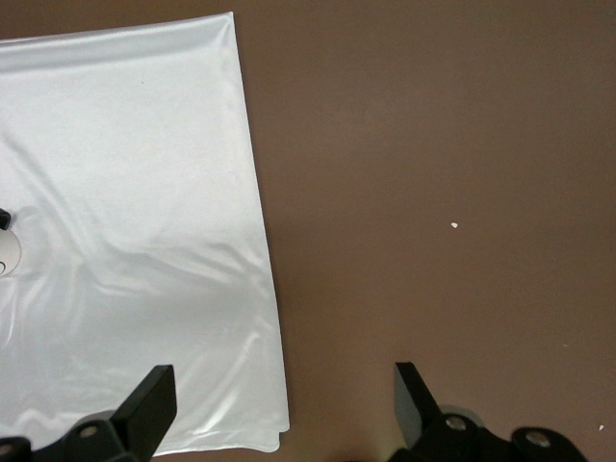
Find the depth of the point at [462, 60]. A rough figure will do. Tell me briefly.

Looks like 56 cm.

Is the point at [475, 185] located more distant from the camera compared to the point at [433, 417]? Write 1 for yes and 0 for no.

1

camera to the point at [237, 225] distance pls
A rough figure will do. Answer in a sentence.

It's roughly 59 cm from the lens.

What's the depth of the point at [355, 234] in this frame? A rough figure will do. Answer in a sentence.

Its depth is about 60 cm.

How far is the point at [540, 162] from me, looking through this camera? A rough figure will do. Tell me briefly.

Looks like 58 cm.

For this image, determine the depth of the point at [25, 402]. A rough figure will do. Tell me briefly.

Looks like 63 cm.

